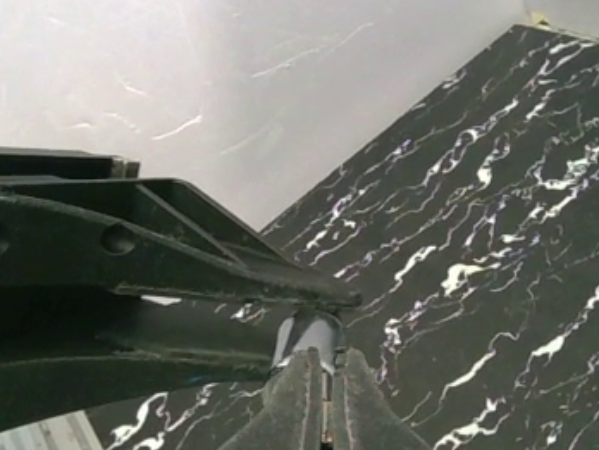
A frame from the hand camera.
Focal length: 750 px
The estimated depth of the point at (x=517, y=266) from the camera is 0.668 metres.
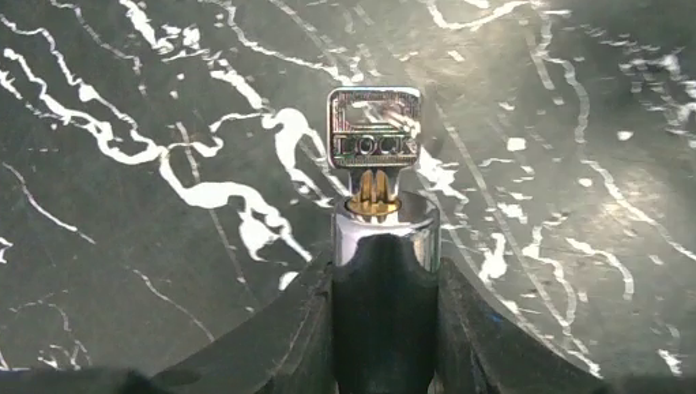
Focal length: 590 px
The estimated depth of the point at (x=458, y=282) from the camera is 0.117 metres.
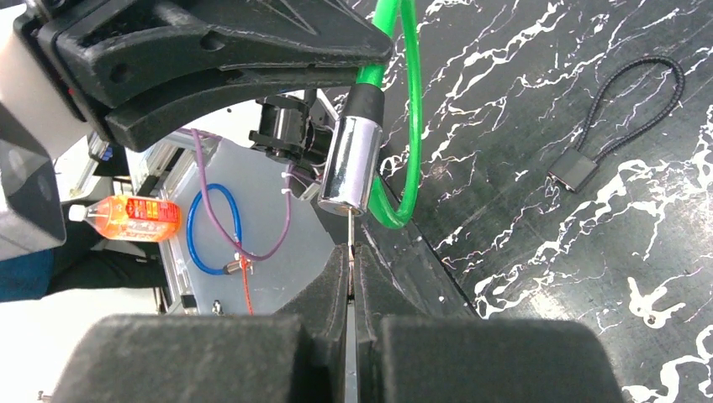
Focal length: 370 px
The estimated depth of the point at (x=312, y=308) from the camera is 0.082 metres.
